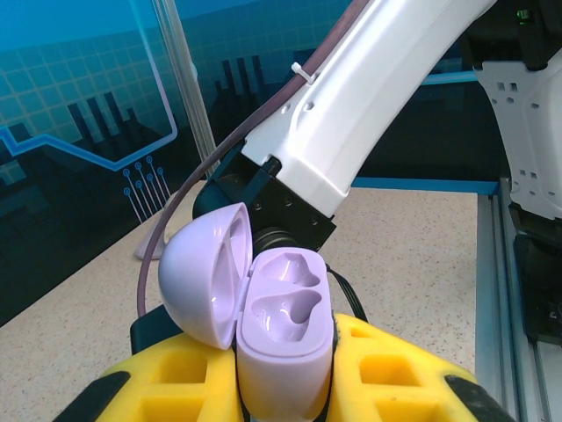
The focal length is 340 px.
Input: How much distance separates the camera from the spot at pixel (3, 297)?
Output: Estimated at 581 mm.
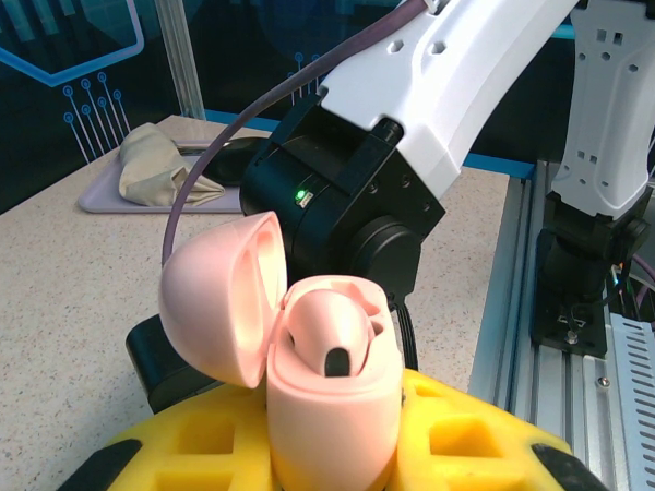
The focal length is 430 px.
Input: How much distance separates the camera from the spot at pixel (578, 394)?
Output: Estimated at 396 mm.
